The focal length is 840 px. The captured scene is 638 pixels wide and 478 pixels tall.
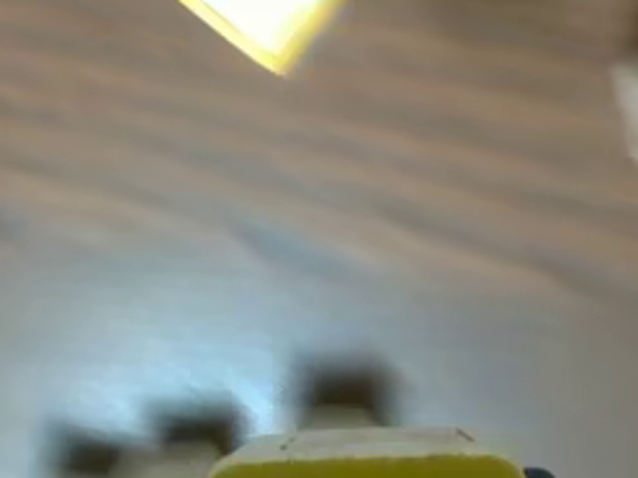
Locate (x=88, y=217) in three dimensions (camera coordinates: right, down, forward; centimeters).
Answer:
(-6.7, -0.6, 24.6)

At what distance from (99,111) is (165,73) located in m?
0.022

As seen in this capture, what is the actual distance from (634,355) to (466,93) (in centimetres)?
9.4

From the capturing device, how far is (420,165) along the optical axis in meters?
0.241

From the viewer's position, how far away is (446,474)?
0.078 metres

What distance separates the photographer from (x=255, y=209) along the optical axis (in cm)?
24.4

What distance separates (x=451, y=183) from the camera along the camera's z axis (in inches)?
9.50

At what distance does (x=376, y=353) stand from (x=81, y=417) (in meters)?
0.092

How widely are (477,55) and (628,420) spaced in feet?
0.391

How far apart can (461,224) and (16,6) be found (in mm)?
141

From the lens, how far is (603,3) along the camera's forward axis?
232mm

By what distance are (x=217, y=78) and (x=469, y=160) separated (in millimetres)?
76

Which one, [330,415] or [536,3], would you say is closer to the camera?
[536,3]

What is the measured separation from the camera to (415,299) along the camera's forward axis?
0.247 metres

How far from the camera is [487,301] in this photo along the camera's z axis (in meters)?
0.246

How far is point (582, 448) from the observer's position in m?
0.252

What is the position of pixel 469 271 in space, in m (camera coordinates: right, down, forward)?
(0.045, 0.009, 0.245)

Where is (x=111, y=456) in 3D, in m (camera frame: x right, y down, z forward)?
(-0.063, 0.067, 0.257)

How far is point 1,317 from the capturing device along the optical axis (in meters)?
0.252
